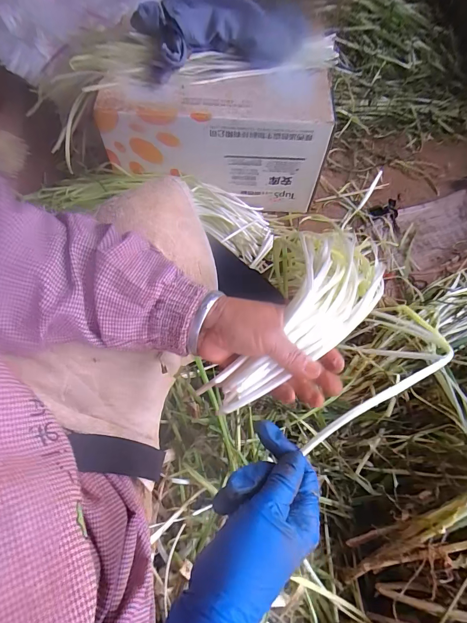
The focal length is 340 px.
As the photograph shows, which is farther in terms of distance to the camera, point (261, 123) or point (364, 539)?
point (261, 123)

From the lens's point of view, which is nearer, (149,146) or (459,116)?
(149,146)

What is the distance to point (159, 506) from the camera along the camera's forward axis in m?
0.431

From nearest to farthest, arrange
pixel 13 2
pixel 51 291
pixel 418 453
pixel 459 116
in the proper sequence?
pixel 51 291, pixel 418 453, pixel 13 2, pixel 459 116

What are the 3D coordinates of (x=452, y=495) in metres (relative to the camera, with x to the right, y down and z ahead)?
(0.271, 0.227, 0.419)

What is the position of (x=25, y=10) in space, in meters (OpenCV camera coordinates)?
(-0.485, -0.701, 0.787)

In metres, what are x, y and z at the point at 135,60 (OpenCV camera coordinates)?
(-0.185, -0.472, 0.636)

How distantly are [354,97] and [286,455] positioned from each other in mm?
1030

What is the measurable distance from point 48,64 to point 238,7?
47.1 cm

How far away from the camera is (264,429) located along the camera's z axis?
257 millimetres

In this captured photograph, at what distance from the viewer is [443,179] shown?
88.0 cm

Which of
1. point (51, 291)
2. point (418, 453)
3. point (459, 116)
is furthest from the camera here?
point (459, 116)

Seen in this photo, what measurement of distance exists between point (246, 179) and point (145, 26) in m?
0.343

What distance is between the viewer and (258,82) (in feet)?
2.108

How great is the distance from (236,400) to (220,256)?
10.42 inches

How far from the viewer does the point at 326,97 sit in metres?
0.613

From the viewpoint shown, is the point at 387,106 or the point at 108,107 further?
the point at 387,106

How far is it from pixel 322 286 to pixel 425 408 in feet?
1.074

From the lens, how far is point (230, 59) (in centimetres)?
64.9

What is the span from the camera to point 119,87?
2.015 ft

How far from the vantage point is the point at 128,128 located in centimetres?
62.4

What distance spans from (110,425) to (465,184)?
38.61 inches

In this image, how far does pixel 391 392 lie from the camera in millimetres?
271
